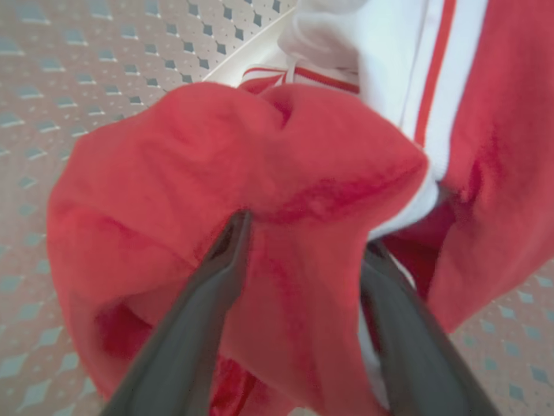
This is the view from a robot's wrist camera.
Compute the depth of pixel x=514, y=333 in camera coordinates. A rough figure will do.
Approx. 126 mm
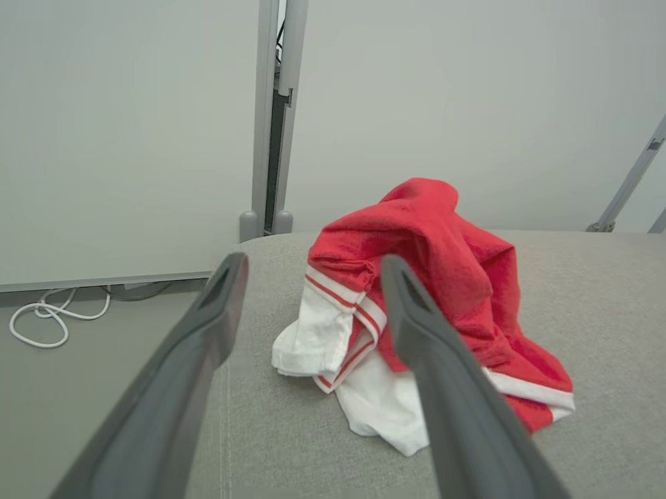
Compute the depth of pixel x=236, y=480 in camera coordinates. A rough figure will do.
Approx. 229 mm
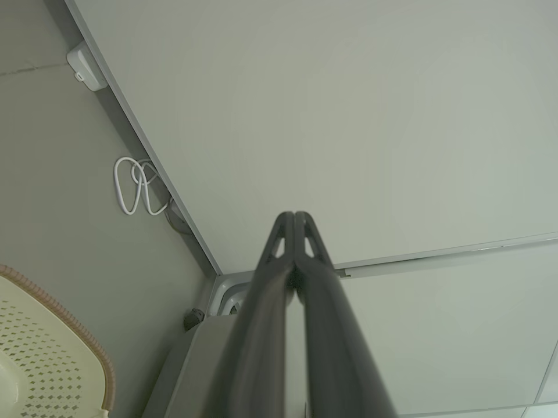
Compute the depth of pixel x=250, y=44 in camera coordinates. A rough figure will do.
Approx. 584 mm
